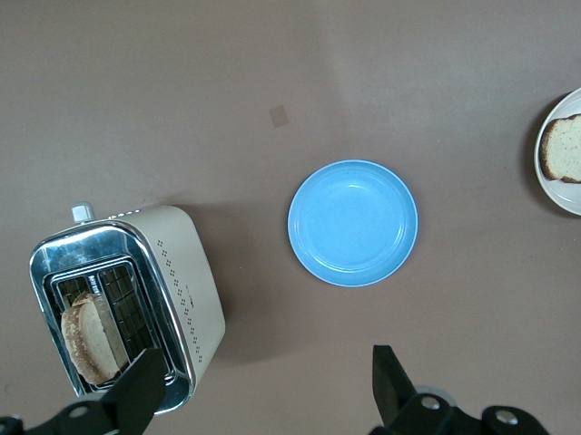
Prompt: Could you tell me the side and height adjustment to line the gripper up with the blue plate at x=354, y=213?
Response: right by 106 millimetres, up by 40 millimetres

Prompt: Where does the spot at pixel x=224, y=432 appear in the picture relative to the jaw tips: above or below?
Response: below

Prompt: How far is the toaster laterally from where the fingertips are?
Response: left by 167 millimetres

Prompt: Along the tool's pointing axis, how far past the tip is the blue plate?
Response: 397 millimetres

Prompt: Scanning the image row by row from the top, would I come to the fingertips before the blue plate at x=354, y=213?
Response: no

